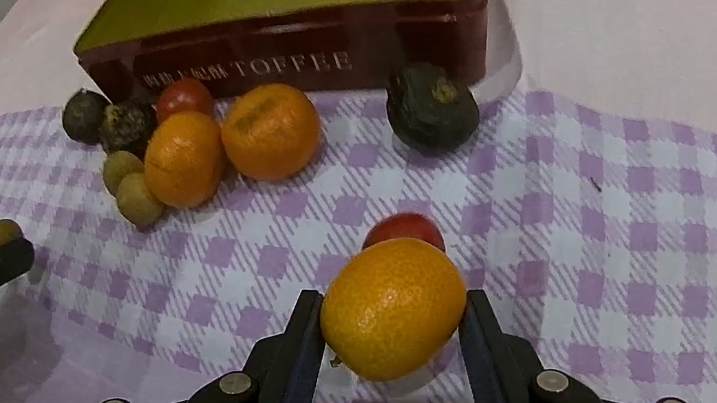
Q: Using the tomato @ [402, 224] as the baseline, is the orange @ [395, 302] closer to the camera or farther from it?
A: closer
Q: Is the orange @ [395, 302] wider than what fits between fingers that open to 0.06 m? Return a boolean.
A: false
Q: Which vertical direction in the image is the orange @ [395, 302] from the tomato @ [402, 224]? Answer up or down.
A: down
